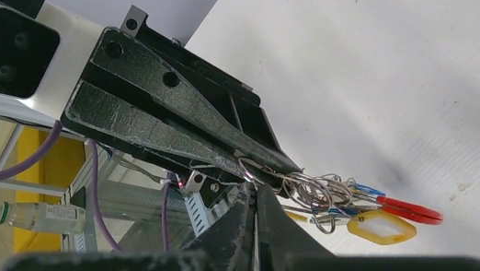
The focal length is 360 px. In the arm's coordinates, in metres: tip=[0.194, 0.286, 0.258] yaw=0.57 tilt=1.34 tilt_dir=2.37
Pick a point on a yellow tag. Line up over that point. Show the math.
Yellow tag: at (381, 228)
Where the gripper would land: (442, 241)
Error right in the image ≈ 0.023 m, ignoring height (the point only appears left of the landing spot because of the viewpoint)
Error up in the image ≈ -0.010 m, ignoring height (the point only appears above the landing spot because of the viewpoint)
Image right, in the arm's axes = (cos(yaw), sin(yaw)) = (cos(0.57), sin(0.57)) = (0.842, 0.540)
Image up, in the arm's axes = (-sin(yaw), cos(yaw)) = (-0.540, 0.842)
Move = error right × image right + error up × image up = 0.023 × (0.842, 0.540) + (-0.010) × (-0.540, 0.842) = (0.025, 0.004) m
New position = tip + move = (0.194, 0.286) + (0.025, 0.004) = (0.219, 0.290) m
Length of the move = √(0.025² + 0.004²) = 0.025 m
Lined up to begin with (within 0.02 m)? 0.025 ≥ 0.02, so no
